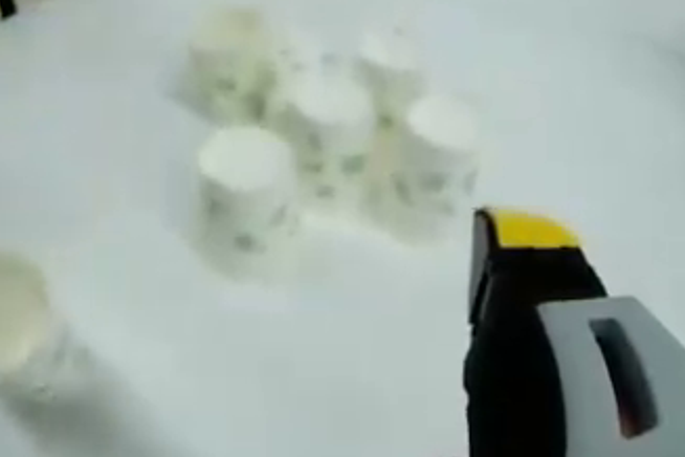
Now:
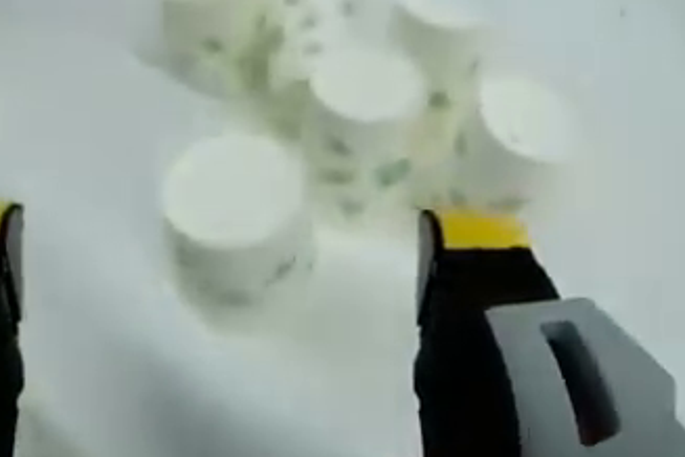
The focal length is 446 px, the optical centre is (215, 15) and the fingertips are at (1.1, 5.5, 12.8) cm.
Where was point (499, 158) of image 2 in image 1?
[431, 162]
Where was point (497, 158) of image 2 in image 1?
[429, 162]
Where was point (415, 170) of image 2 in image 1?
[372, 180]
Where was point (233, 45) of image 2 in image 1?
[241, 85]
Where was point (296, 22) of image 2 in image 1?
[288, 69]
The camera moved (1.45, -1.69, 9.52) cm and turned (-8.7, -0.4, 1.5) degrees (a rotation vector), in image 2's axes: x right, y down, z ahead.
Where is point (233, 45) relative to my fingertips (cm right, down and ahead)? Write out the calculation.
Same point in image 1: (241, 85)
Lens distortion: small
Without the rotation = (241, 85) rotated by (8.7, 0.4, -1.5) degrees = (245, 16)
Parallax in y = 16 − 45 = -29 px
Pixels from centre = 16 − 15 = 1 px
Depth = (focal length × move down − pixels from centre × move ahead) ÷ parallax = (446 × (-1.69) − 1 × 9.52) ÷ (-29) = (-753.74 − 9.52) ÷ (-29) = -763.26 ÷ (-29) = 26.3 cm
Right of the camera = (x − centre x) × depth ÷ focal length = (233 − 215) × 26.3 ÷ 446 = 1.1 cm
Down from the camera = (y − centre y) × depth ÷ focal length = (45 − 15) × 26.3 ÷ 446 = 1.8 cm
From the fingertips = (right, down, depth) − fingertips = (1.1, 1.8, 26.3) − (1.1, 5.5, 12.8) = (0.0, -3.7, 13.5) cm
Between the fingers? no
